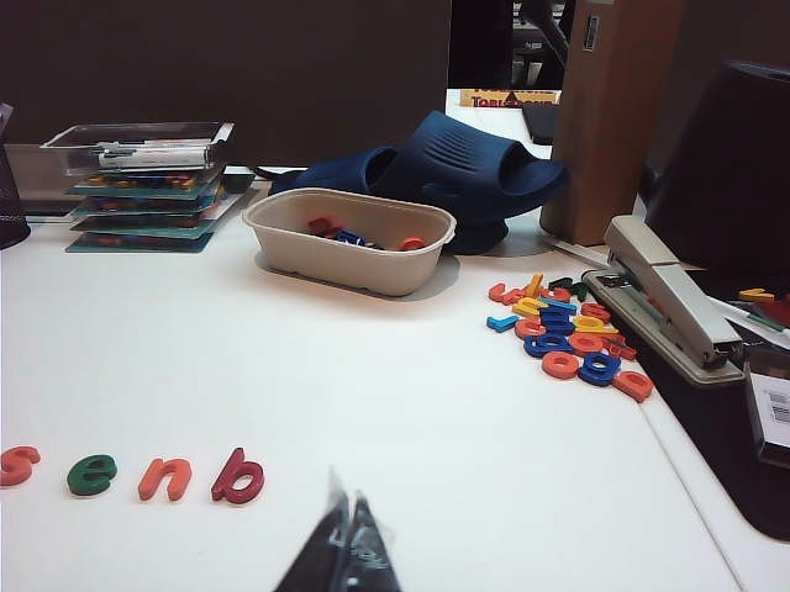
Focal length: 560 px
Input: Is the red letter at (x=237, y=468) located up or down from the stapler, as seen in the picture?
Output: down
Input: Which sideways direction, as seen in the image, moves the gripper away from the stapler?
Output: left
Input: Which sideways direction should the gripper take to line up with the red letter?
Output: left
